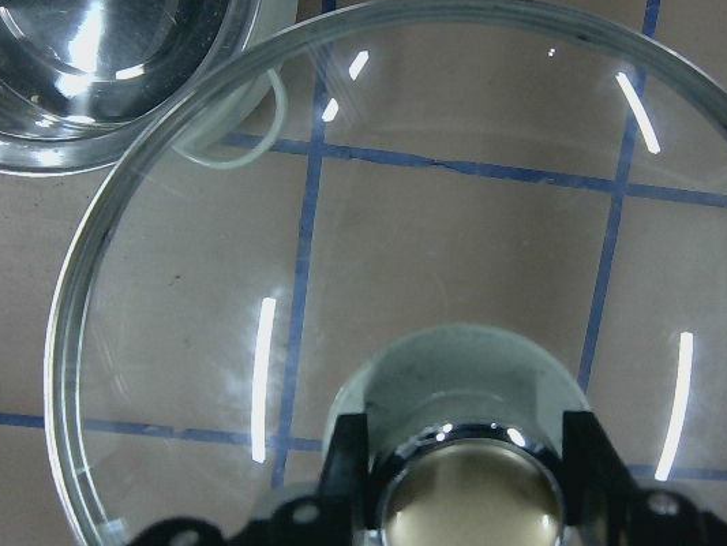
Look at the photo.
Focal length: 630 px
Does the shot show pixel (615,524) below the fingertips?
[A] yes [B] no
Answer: A
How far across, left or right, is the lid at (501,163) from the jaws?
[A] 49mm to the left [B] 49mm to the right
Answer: B
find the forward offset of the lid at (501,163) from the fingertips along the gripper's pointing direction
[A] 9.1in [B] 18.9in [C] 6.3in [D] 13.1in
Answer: D
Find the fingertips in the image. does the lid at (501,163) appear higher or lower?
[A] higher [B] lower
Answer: A
